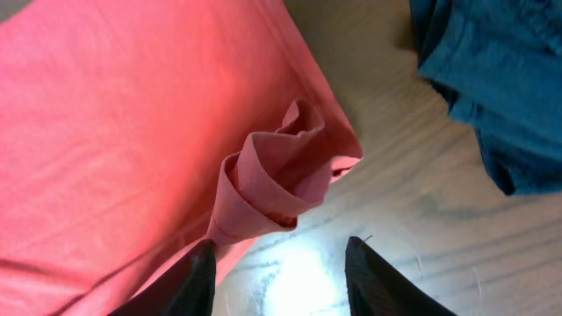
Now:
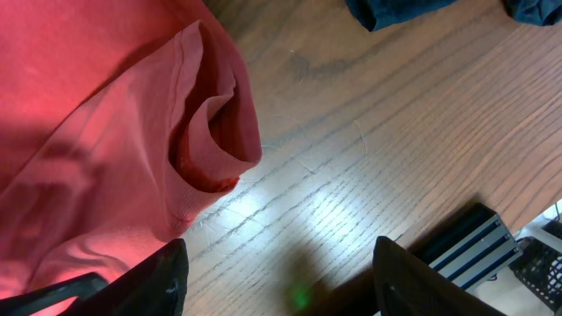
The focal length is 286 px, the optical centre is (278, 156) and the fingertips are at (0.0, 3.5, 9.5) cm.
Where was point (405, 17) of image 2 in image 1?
[545, 190]
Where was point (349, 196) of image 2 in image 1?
out of view
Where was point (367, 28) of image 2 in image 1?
[503, 191]
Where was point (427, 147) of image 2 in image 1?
out of view
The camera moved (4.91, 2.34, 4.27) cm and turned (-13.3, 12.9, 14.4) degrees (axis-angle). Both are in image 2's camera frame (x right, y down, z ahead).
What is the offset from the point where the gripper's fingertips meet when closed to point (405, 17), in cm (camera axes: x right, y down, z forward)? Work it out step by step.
Same point in image 1: (545, 190)
Lens distortion: small
With the camera's turn undone = (545, 190) rotated by (13.3, -12.9, -14.4) degrees = (441, 72)
Shift in y = 72 - 17 = 55 px
Pixels from centre = 72 - 156 = -84 px
Depth = (focal length × move down - pixels from centre × move ahead) / shift = (286 × 2.34 - (-84) × 4.27) / 55 = (669.24 - (-358.68)) / 55 = 1027.92 / 55 = 18.7 cm
Right of the camera = (x - centre x) × depth / focal length = (405 - 278) × 18.7 / 286 = 8.3 cm
Down from the camera = (y - centre y) × depth / focal length = (17 - 156) × 18.7 / 286 = -9.1 cm
Offset = (right, down, depth) - fingertips = (8.3, -9.1, 18.7) - (0.0, 3.5, 9.5) = (8.3, -12.6, 9.2) cm
Between the fingers? no
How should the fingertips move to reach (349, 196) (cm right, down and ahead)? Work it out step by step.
Same point in image 1: out of view, so can't triangulate
Depth ≈ 23.6 cm
Right of the camera = (x - centre x) × depth / focal length = (349 - 278) × 23.6 / 286 = 5.9 cm
Down from the camera = (y - centre y) × depth / focal length = (196 - 156) × 23.6 / 286 = 3.3 cm
Offset = (right, down, depth) - fingertips = (5.9, 3.3, 23.6) - (0.0, 3.5, 9.5) = (5.9, -0.2, 14.1) cm
Between the fingers? no
